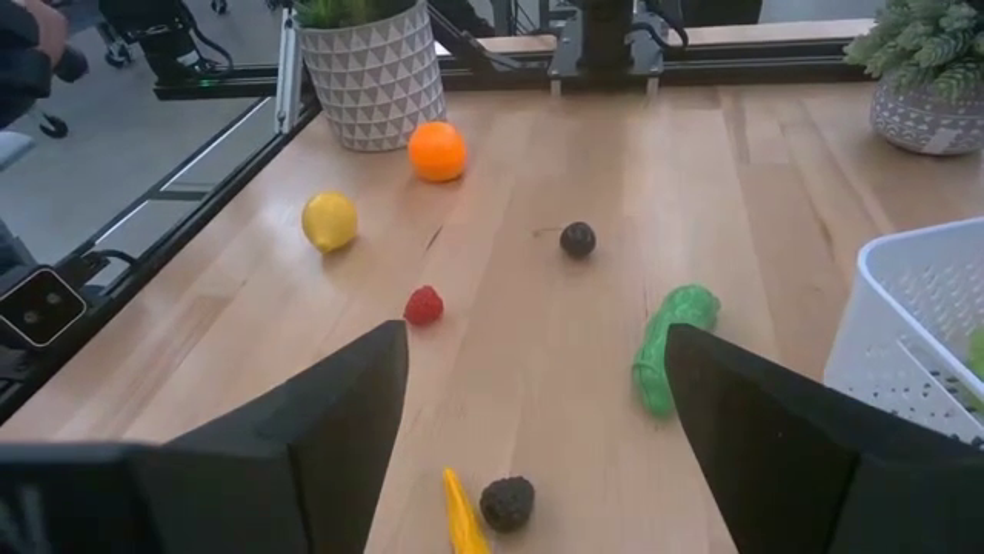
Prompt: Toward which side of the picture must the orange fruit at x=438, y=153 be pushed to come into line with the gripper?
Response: right

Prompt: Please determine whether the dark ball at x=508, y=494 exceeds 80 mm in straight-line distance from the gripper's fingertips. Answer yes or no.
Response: yes

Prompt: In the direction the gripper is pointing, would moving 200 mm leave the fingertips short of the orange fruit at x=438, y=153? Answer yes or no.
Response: yes

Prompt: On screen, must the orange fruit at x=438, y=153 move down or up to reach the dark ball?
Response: down

